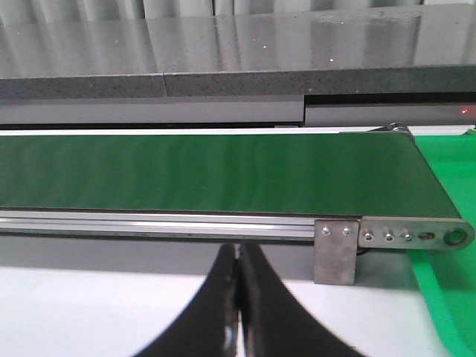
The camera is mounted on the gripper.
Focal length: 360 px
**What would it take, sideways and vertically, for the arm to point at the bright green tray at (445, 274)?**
Aligning the claw with the bright green tray at (445, 274) in the gripper frame takes 0.176 meters to the right and 0.122 meters down.

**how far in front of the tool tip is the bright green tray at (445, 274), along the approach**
Along where the gripper points, the separation between its tips and the bright green tray at (445, 274) is 0.161 meters.

